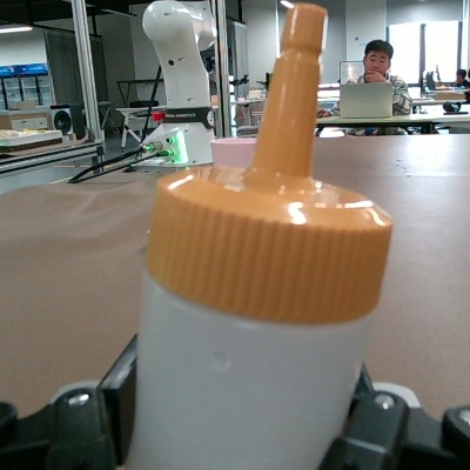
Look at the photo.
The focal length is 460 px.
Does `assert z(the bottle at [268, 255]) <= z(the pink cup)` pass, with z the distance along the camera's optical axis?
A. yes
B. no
A. yes

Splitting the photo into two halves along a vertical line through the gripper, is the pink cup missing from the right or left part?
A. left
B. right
B. right

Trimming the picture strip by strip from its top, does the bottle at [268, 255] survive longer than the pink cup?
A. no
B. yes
B. yes

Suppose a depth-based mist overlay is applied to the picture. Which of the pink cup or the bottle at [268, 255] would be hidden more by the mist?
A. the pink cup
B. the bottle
A. the pink cup

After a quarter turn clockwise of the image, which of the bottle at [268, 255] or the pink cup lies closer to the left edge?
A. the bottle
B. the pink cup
A. the bottle

